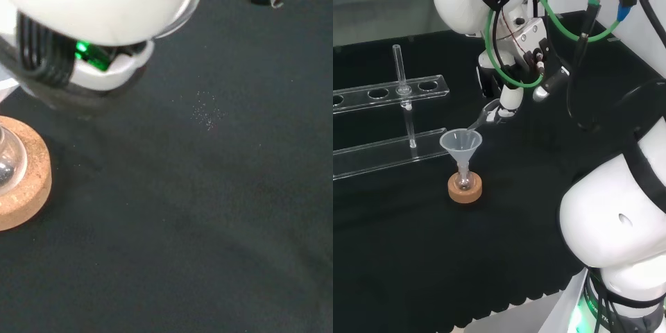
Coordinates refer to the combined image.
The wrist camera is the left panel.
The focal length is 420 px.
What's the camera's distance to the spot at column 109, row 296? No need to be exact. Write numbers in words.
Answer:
twenty-nine centimetres
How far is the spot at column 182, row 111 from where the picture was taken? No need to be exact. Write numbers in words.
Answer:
thirty-eight centimetres
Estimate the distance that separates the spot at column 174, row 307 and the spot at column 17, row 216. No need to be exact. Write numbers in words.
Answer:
twelve centimetres
